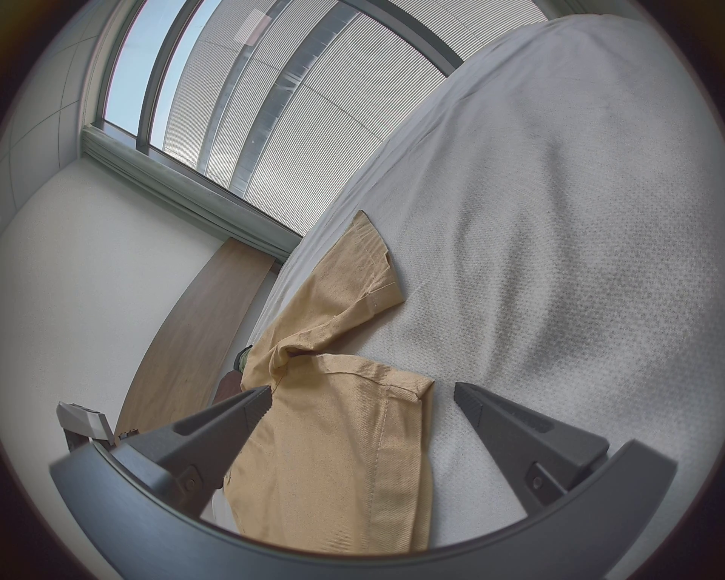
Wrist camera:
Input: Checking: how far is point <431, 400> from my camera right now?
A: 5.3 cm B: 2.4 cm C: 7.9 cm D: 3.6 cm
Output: C: 7.9 cm
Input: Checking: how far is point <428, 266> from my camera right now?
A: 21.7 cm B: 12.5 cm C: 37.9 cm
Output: B: 12.5 cm
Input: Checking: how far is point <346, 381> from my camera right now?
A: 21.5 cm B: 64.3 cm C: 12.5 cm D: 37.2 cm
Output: C: 12.5 cm
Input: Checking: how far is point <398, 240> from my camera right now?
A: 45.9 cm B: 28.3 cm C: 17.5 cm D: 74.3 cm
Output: C: 17.5 cm
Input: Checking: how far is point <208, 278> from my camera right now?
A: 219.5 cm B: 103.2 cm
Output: B: 103.2 cm
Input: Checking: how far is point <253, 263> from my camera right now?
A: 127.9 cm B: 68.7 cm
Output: A: 127.9 cm
